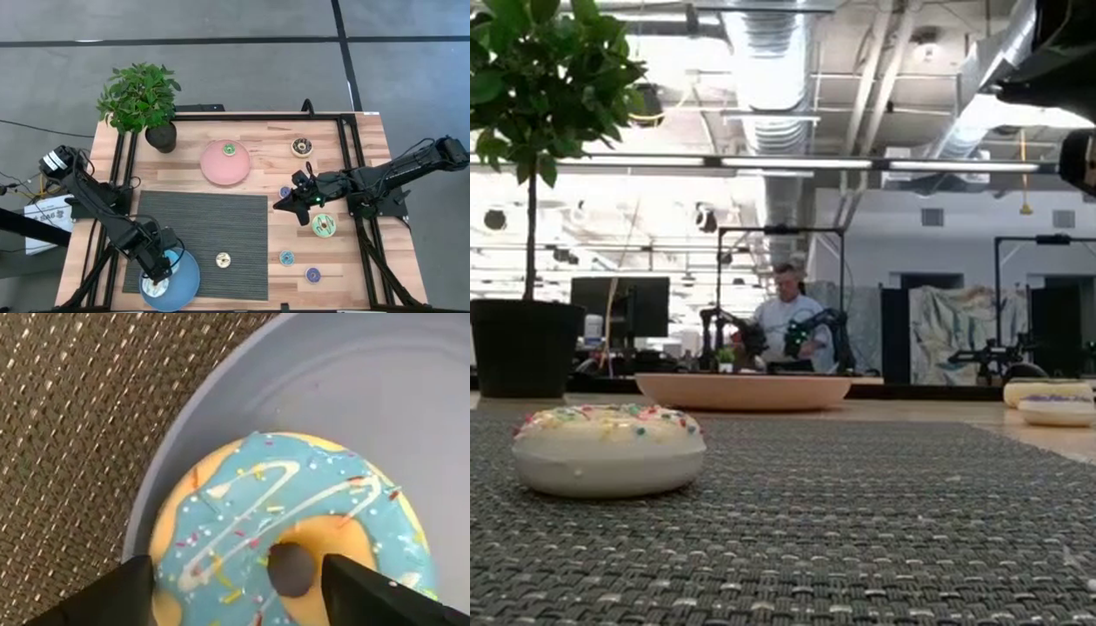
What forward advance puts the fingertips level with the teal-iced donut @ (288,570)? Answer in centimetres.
approximately 1.0 cm
